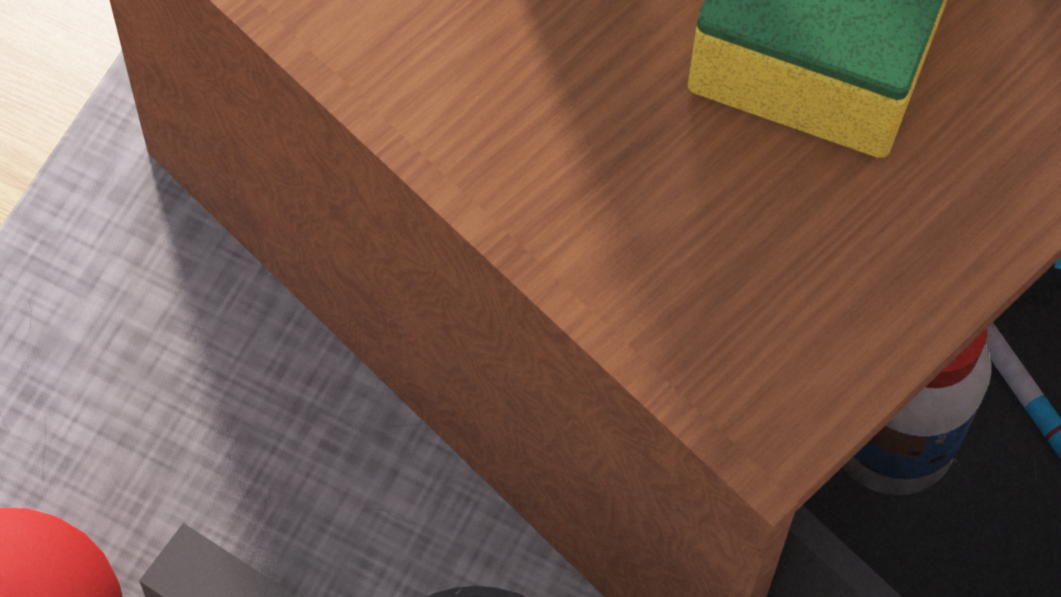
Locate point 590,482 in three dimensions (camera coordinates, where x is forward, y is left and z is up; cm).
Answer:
(75.7, -1.8, -5.6)

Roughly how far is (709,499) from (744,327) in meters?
0.05

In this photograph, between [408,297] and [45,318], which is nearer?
[408,297]

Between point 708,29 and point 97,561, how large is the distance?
261 millimetres

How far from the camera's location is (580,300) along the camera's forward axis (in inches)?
27.02

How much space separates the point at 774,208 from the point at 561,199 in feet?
0.20

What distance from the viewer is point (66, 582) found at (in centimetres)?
76.6

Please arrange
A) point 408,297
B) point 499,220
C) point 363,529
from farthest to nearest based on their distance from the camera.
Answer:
1. point 363,529
2. point 408,297
3. point 499,220

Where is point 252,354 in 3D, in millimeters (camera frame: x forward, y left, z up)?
(865, 96, -19)

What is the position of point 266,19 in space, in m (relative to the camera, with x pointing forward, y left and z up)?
(0.721, 0.076, 0.081)

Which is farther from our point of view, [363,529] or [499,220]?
[363,529]

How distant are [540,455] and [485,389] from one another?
0.089 feet

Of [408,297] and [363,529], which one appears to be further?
[363,529]

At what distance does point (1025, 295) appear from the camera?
0.86 m

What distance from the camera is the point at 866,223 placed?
0.70 meters

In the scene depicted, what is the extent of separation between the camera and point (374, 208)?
0.74 m

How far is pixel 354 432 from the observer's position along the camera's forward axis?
2.802ft

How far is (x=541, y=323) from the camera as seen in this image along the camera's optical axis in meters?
0.69

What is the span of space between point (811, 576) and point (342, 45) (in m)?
0.20

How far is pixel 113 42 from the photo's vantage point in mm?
1744

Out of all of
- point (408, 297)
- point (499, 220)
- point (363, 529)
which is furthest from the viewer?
point (363, 529)

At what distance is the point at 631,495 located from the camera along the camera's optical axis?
734mm

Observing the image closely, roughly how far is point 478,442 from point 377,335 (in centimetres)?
4.9
